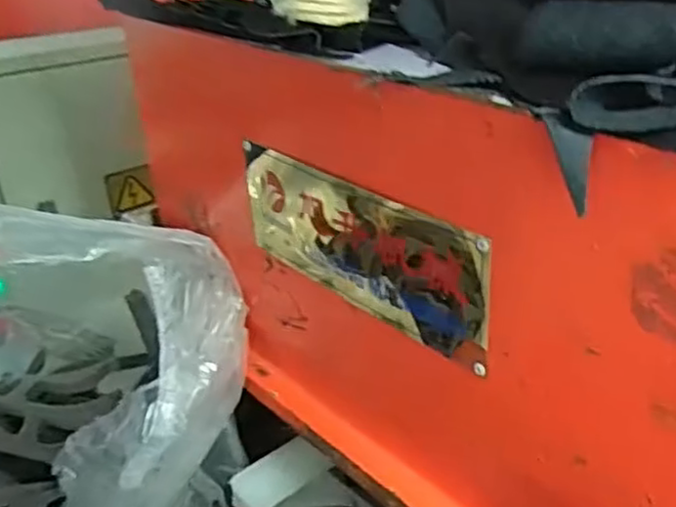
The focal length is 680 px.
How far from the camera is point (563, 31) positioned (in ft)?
1.229

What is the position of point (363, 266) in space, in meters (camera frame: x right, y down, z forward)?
(0.021, 0.009, 0.521)

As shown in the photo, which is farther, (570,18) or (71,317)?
(71,317)

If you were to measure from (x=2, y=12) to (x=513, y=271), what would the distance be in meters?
1.175

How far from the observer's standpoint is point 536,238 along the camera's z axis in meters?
0.373

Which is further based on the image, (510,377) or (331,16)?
(331,16)

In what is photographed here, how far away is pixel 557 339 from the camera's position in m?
0.387

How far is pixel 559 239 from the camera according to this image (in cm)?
35.8

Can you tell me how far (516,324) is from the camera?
411 millimetres

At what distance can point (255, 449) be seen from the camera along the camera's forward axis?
0.777 metres

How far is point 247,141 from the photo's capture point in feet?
1.950

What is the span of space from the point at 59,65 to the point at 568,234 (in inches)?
37.54

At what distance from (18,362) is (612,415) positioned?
71.4 cm

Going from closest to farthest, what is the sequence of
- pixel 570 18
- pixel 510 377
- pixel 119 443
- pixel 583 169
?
pixel 583 169
pixel 570 18
pixel 510 377
pixel 119 443

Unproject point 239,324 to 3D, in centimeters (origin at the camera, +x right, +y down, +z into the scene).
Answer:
(-9.4, 7.0, 70.9)

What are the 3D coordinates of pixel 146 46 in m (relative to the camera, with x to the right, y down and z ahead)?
(-0.185, -0.205, 0.701)

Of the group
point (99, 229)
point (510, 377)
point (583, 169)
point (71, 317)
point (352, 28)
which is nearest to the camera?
point (583, 169)

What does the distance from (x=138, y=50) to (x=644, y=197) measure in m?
0.568

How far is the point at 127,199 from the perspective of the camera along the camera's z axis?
3.967ft

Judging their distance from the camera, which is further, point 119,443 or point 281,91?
point 119,443

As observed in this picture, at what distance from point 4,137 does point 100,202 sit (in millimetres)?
168

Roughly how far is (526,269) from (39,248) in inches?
21.52

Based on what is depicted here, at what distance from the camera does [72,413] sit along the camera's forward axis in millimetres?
736
